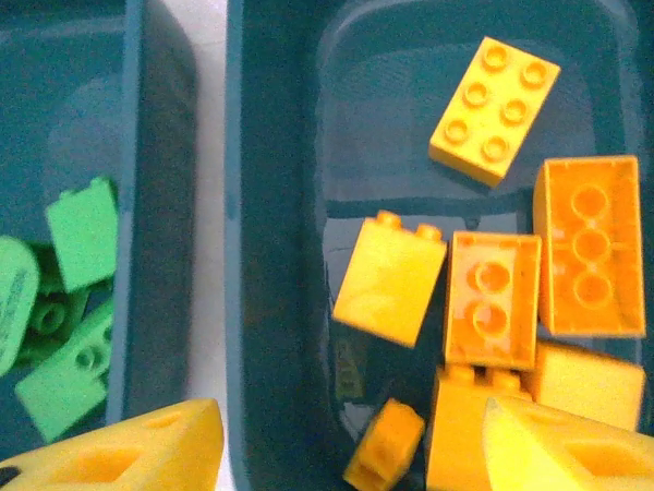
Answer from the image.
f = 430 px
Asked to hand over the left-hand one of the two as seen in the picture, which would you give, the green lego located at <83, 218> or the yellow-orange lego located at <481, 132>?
The green lego.
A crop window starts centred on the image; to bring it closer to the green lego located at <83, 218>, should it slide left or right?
Left.
